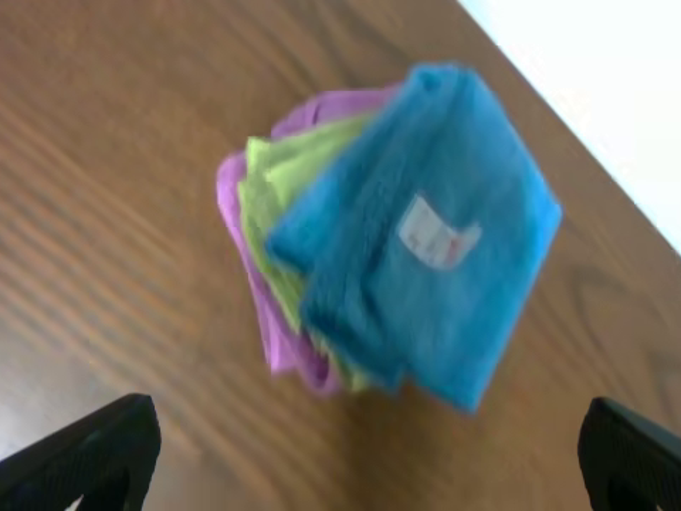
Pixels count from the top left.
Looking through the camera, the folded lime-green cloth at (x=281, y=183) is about 0.223 meters away.
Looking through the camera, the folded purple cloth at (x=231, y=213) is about 0.253 meters away.
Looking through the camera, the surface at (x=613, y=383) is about 0.356 meters away.
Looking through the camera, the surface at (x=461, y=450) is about 0.300 meters away.
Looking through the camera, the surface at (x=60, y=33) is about 0.247 meters away.
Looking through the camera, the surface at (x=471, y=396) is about 0.220 meters away.
